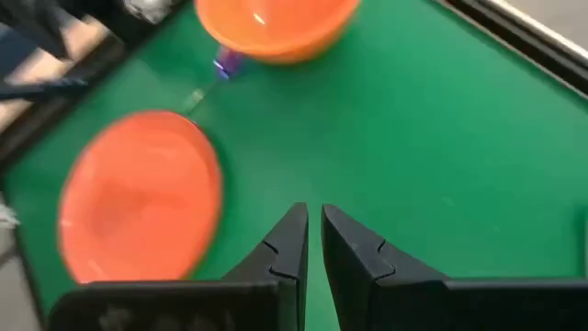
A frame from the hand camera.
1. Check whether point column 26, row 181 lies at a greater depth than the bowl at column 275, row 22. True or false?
true
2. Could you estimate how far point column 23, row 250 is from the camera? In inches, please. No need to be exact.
19 inches
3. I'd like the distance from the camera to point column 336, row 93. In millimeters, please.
400 millimeters
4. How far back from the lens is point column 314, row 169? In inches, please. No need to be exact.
15 inches
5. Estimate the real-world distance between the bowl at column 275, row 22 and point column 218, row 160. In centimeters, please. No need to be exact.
22 centimeters
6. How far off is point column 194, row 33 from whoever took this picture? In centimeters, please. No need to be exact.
49 centimeters
